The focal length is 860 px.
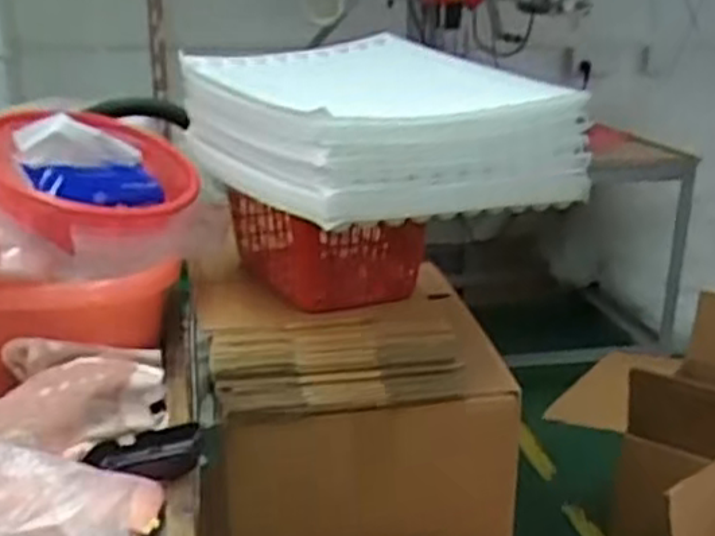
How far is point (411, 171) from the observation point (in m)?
0.759

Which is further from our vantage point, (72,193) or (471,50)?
(471,50)

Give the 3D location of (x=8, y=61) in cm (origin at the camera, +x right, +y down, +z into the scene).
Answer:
(-73.9, -43.9, 184.4)

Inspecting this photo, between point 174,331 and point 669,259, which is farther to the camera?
point 669,259

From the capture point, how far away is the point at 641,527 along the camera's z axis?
1.437 m

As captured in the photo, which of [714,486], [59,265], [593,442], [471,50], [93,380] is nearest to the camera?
[93,380]

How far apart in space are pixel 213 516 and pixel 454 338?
12.74 inches

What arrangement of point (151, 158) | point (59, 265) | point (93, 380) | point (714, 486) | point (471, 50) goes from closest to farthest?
point (93, 380), point (59, 265), point (151, 158), point (714, 486), point (471, 50)

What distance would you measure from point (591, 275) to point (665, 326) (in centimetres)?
32.0

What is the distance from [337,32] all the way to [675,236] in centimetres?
108.7

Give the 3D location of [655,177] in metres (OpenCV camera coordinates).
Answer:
(0.788, -0.241, 2.252)

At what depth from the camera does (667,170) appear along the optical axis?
2261mm

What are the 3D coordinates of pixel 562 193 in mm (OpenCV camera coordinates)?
(205, -75, 856)

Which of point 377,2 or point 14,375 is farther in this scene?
point 377,2

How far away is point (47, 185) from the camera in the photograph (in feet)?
2.917

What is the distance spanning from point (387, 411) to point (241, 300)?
204 mm

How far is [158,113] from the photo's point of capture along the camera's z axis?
3.955ft

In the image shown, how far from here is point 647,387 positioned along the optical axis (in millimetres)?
1381

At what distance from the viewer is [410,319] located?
0.922 m

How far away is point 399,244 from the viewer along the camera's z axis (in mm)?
957

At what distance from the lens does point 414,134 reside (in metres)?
0.770

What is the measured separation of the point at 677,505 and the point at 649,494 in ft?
1.264

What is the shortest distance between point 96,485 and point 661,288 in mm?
2030
